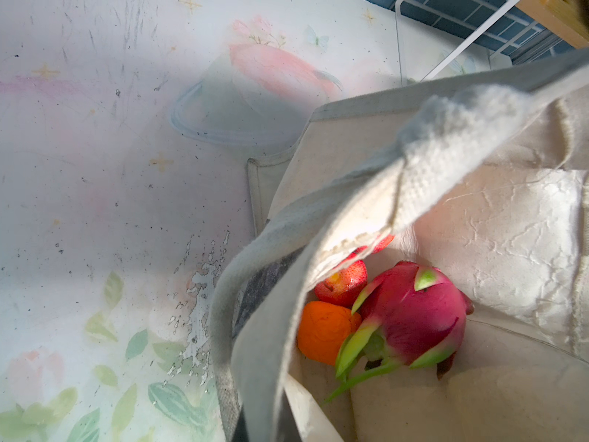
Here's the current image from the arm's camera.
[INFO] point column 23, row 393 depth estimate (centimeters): 16.5
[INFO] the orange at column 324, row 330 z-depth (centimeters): 22.4
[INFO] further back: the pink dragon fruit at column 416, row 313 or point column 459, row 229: point column 459, row 229
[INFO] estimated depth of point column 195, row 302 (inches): 9.5
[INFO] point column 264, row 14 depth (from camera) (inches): 15.2
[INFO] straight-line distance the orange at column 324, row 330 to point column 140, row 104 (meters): 0.297
